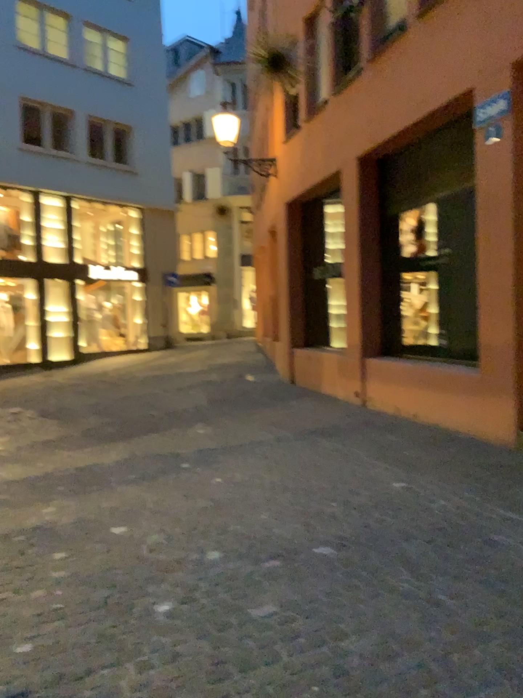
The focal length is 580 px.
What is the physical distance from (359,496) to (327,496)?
0.75 ft

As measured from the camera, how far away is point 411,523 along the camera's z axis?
11.4 feet

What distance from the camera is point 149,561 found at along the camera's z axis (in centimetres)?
324

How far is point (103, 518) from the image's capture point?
4090 mm

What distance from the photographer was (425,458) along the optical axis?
4.90 meters

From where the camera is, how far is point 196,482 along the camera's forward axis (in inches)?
186

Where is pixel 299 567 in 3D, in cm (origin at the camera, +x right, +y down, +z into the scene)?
(20, 116, 300)

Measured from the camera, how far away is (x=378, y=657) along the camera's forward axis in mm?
2182

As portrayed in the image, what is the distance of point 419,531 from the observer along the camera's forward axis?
3346 mm

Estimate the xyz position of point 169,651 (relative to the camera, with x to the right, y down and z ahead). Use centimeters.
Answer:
(-37, 124, 234)

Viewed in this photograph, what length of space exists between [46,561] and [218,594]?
3.89ft

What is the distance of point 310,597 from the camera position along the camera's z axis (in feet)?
8.79

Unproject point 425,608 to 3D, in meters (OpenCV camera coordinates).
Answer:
(0.71, 1.15, 2.51)

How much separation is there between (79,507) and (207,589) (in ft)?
6.26

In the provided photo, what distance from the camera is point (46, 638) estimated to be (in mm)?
2525
